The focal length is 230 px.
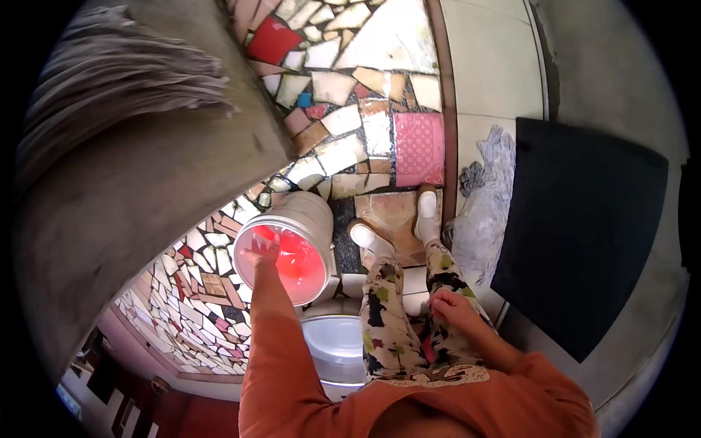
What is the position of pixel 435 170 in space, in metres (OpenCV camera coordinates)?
(0.334, -0.191, 0.865)

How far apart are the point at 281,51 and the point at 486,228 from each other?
111.4cm

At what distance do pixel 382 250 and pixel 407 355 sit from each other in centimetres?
47.6

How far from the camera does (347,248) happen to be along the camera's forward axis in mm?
995

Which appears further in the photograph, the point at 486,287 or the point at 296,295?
the point at 486,287

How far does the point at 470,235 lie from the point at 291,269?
71.1cm

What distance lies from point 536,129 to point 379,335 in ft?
3.053

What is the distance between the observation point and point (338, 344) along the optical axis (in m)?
1.137

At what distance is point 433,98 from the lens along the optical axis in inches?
29.42

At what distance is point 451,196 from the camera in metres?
0.828

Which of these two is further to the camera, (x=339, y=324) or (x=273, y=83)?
(x=339, y=324)

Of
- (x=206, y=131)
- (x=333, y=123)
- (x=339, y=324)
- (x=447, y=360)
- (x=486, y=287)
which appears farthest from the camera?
(x=339, y=324)

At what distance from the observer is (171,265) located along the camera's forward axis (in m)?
1.089

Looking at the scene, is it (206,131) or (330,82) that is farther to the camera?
(330,82)

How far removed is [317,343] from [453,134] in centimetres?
130.9

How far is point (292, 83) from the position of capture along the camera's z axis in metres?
0.748

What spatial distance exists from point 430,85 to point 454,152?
0.942 feet

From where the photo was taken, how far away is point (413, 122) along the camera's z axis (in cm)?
79.7

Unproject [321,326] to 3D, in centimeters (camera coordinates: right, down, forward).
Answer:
(-18.1, 61.9, 115.5)

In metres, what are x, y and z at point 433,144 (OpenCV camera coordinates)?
(0.319, -0.288, 0.823)

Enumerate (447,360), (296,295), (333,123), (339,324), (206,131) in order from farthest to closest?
1. (339,324)
2. (333,123)
3. (296,295)
4. (447,360)
5. (206,131)

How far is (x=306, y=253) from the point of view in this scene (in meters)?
0.661

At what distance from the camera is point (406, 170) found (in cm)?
87.3
